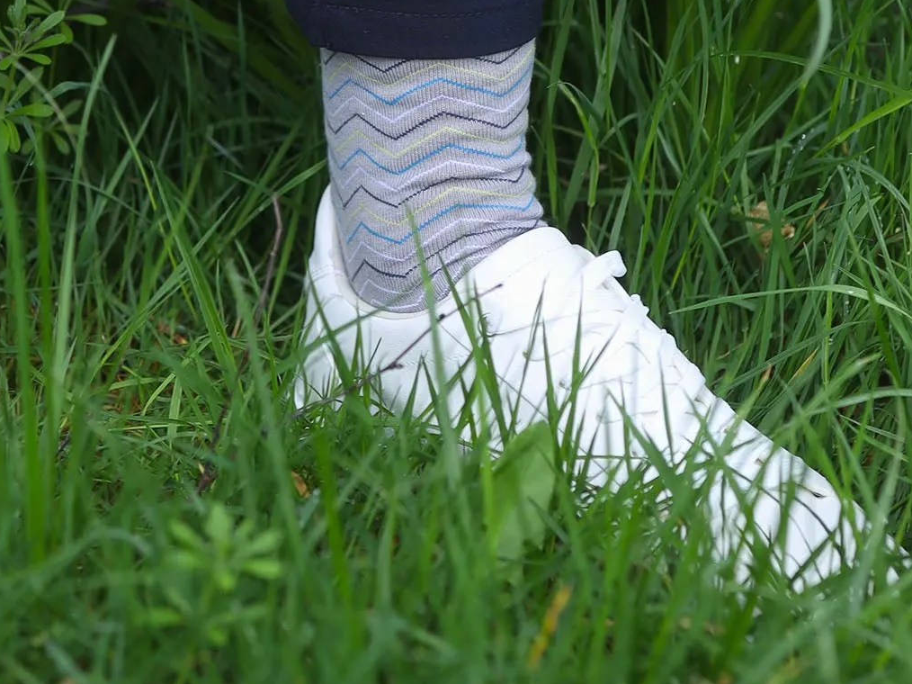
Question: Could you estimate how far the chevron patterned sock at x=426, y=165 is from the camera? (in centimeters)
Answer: Depth: 130.4cm.

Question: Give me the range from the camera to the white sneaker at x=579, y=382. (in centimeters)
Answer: The camera is 125.2cm from the white sneaker at x=579, y=382.

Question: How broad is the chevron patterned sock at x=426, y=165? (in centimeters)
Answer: Looks like 8.8cm.

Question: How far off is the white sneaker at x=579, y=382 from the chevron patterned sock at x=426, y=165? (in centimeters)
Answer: Best guess: 11.5cm.

